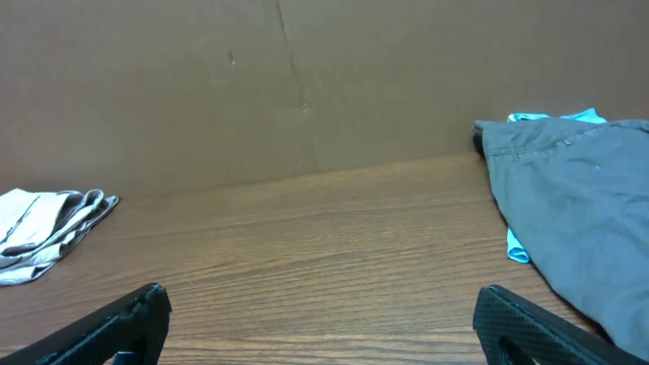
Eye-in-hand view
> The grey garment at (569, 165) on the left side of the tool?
No
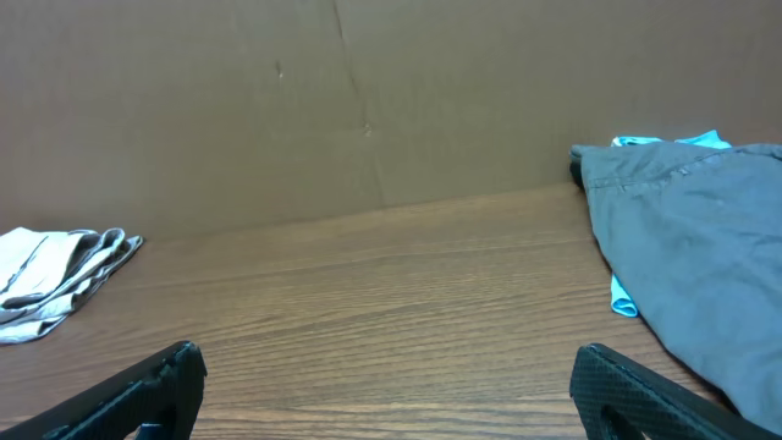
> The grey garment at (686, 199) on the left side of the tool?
No
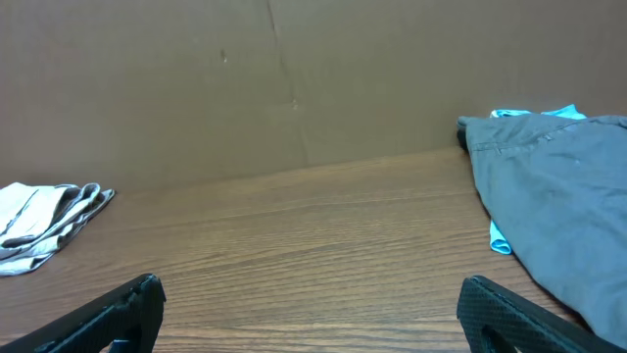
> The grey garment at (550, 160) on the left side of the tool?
No
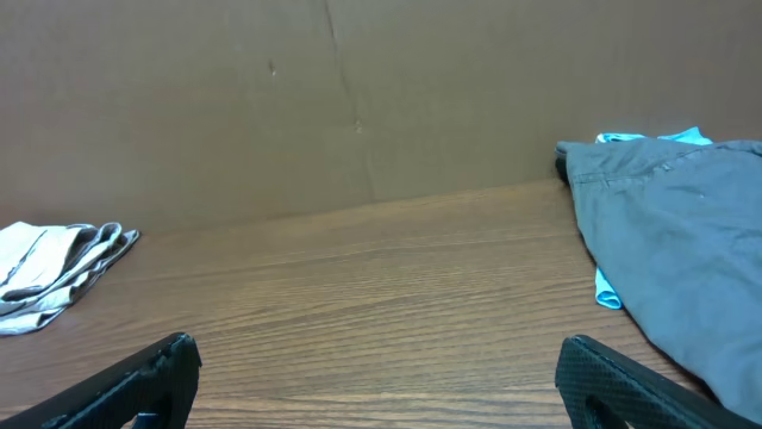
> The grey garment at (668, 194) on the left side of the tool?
No
